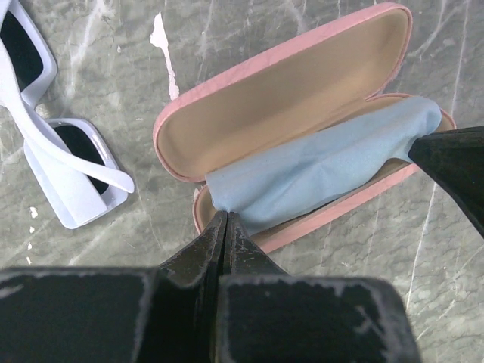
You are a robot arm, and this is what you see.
> Depth of the pale blue cloth from the viewer?
[A] 0.151 m
[B] 0.080 m
[C] 0.285 m
[D] 0.043 m
[A]
> How far away does the pink case sit from the point where this was shot?
[A] 0.174 m
[B] 0.080 m
[A]
> distance from the pale blue cloth at [276, 185] to the pink case at [321, 79]?
[A] 0.073 m
[B] 0.140 m
[C] 0.020 m
[D] 0.038 m
[A]
> Please tell me how long the pale blue cloth is.
[A] 0.190 m
[B] 0.117 m
[B]
